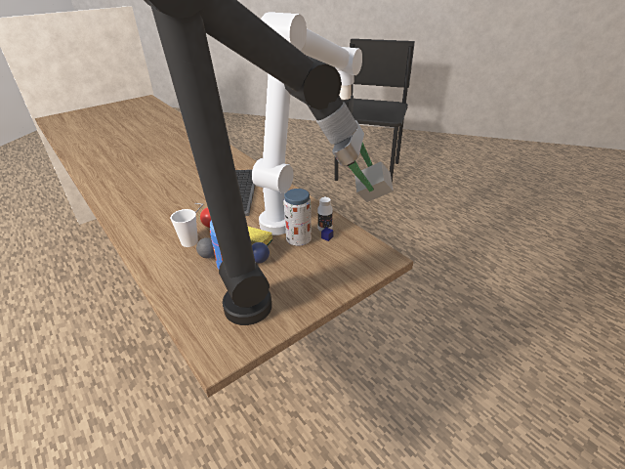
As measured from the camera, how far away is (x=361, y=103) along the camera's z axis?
9.049 feet

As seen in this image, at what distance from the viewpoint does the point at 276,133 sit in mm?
1036

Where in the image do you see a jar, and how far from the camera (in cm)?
[298,217], 106.5 cm

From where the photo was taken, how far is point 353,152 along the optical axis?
31.98 inches

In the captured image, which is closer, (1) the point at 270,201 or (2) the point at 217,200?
(2) the point at 217,200

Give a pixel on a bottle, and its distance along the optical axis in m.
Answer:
[324,214], 1.146 m

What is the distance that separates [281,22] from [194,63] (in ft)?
1.44

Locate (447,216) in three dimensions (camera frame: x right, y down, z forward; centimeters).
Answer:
(82.9, -11.1, 242.1)

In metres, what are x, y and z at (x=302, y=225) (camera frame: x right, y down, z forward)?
(-0.028, -0.025, 1.082)

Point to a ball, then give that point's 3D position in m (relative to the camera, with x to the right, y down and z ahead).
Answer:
[205,248], at (-0.286, 0.038, 1.055)

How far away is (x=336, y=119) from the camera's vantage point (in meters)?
0.81

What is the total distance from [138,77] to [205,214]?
1511 millimetres

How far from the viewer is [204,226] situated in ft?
4.00

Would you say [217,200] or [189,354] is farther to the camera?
[189,354]

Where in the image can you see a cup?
(186, 228)

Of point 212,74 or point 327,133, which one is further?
point 327,133

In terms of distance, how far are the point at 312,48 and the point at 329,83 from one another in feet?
1.13

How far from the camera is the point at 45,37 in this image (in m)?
1.91

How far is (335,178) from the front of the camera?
110.20 inches

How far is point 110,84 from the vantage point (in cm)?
217.3

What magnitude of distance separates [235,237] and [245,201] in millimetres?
542
